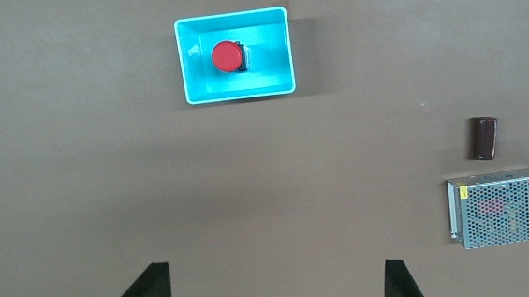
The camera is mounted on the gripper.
The width across the red button works out to 4 centimeters.
